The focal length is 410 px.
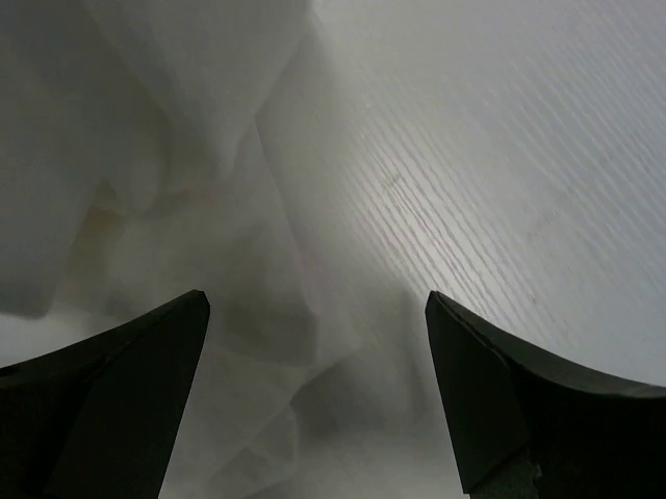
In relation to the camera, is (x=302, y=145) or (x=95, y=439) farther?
(x=302, y=145)

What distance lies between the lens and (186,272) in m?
0.176

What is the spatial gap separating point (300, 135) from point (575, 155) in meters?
0.117

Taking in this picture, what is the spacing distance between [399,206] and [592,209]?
0.265ft

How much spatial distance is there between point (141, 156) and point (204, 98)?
0.036m

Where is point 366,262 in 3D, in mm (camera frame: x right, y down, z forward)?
(14, 3, 174)

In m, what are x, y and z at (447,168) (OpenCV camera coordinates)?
(0.049, -0.037, 0.172)

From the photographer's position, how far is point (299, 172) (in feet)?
0.576

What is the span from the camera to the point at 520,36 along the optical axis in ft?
0.562

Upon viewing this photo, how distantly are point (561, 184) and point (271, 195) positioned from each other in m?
0.123

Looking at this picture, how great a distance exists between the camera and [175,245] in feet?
0.579

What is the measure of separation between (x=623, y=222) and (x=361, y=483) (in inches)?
6.12

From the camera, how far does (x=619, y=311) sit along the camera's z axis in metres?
0.168

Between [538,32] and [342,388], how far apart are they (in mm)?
172

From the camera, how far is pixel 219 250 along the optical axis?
0.574ft

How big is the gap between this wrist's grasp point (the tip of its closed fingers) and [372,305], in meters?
0.033

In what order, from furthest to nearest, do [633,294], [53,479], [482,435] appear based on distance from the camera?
[633,294], [482,435], [53,479]

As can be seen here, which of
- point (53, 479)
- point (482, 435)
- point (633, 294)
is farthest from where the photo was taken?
point (633, 294)

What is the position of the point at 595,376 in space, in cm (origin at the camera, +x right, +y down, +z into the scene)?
(4.9, 2.3, 7.6)

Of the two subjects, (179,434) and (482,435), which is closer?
(482,435)

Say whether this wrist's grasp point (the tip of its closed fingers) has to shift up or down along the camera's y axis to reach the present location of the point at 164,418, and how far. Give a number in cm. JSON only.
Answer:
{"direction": "down", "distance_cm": 2.9}

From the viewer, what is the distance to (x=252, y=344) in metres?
0.175

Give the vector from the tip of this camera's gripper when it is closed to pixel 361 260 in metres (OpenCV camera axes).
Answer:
(0.018, -0.015, 0.024)

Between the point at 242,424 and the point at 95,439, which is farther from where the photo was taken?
the point at 242,424

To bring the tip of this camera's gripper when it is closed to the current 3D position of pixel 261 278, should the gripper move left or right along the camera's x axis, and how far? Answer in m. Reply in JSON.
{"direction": "left", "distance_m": 0.024}

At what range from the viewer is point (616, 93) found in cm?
16.9

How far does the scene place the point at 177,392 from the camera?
121mm
